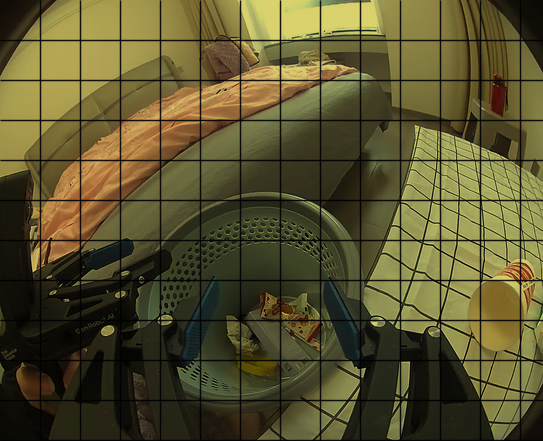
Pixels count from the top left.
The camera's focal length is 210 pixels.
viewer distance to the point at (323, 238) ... 240 mm
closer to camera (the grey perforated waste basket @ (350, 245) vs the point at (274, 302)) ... The grey perforated waste basket @ (350, 245)
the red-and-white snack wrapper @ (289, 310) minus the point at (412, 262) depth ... 189 mm
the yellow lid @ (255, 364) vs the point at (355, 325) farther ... The yellow lid @ (255, 364)
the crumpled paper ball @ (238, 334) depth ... 345 mm
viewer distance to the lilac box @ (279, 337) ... 344 mm
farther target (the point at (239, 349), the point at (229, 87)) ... The point at (229, 87)
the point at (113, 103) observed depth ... 1297 mm
